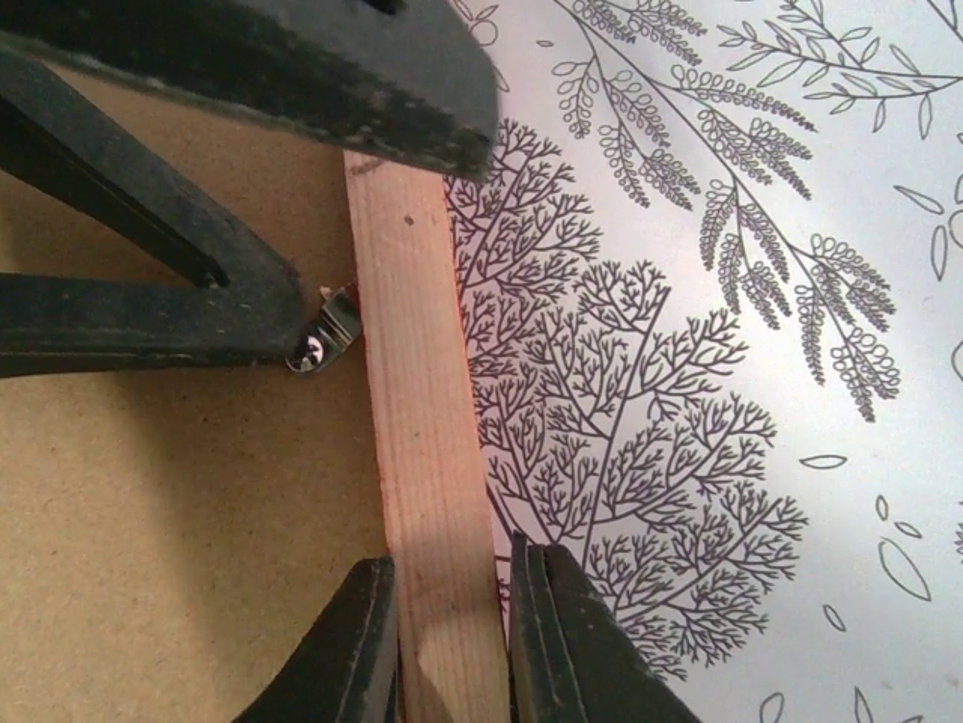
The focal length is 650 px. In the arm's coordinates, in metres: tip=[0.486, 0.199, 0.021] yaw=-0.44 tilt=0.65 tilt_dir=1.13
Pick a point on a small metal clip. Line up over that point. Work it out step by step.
Small metal clip: pixel (331, 332)
Spot straight below the gripper: (447, 597)
Offset right in the picture ~ -0.019 m
Offset up in the picture ~ 0.042 m
Picture right, in the arm's axes = (cos(yaw), sin(yaw)) = (cos(-0.44), sin(-0.44)) = (0.905, -0.426)
Picture up, in the arm's axes = (-sin(yaw), cos(yaw)) = (0.426, 0.905)
Move = offset right * picture right + offset up * picture up = -0.019 * (0.905, -0.426) + 0.042 * (0.426, 0.905) = (0.001, 0.046) m
New position = tip + move = (0.486, 0.199) + (0.001, 0.046) = (0.487, 0.245) m
Distance to move = sqrt(0.001**2 + 0.046**2) = 0.046 m
Lined up before the move (within 0.02 m)? 0.046 >= 0.02, so no
